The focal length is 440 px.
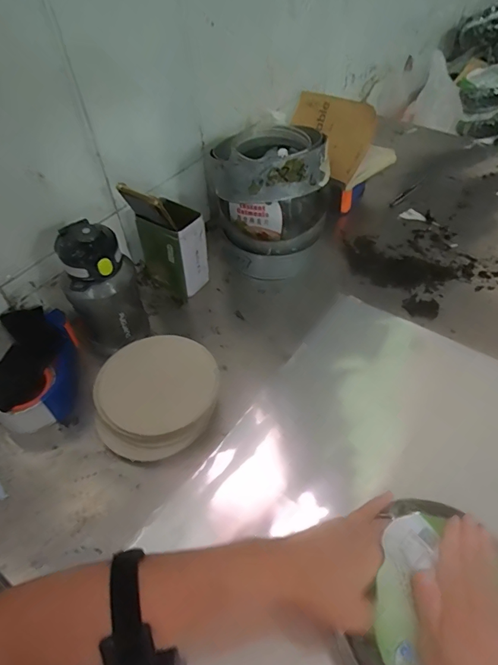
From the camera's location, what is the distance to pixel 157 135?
2.355 ft

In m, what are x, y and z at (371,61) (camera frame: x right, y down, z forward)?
(0.305, -0.674, 1.091)

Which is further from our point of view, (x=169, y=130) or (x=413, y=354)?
(x=169, y=130)

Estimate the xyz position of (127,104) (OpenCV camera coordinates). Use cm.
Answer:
(-17.3, -32.4, 62.4)

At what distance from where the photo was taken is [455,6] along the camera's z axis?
134.9 centimetres

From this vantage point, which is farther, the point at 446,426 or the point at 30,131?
the point at 446,426

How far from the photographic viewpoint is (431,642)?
326 millimetres

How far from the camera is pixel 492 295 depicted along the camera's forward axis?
0.693 meters

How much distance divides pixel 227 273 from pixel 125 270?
21.0cm

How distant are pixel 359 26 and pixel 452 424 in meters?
0.884

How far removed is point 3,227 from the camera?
0.479 m

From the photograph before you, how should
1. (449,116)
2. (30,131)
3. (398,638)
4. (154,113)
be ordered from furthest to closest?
(449,116)
(154,113)
(30,131)
(398,638)

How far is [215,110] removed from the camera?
0.793m

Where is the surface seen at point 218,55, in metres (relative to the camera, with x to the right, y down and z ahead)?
(-0.051, -0.461, 0.728)

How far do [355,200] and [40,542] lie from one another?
770 millimetres

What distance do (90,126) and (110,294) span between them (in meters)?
0.223

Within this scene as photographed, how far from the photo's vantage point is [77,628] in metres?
0.314

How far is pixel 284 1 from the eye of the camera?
2.548ft

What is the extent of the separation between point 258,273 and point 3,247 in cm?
38.2

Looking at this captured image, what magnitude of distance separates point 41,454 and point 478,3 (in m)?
1.912

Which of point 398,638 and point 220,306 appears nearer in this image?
point 398,638

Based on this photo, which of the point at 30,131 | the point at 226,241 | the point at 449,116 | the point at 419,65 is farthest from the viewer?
the point at 419,65

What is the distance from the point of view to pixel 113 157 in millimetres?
657
